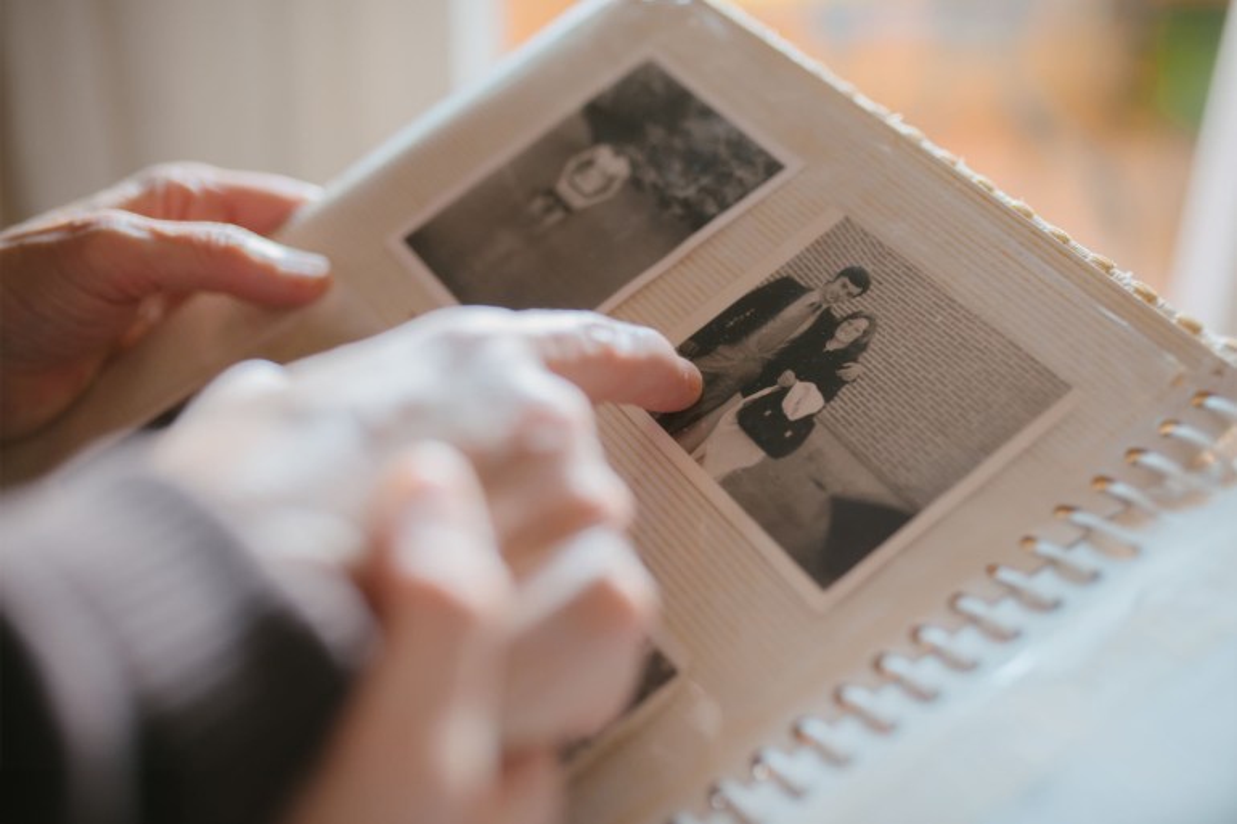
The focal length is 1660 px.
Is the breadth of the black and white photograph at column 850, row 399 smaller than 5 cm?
no

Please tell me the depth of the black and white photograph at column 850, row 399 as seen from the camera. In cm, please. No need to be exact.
About 40 cm from the camera.

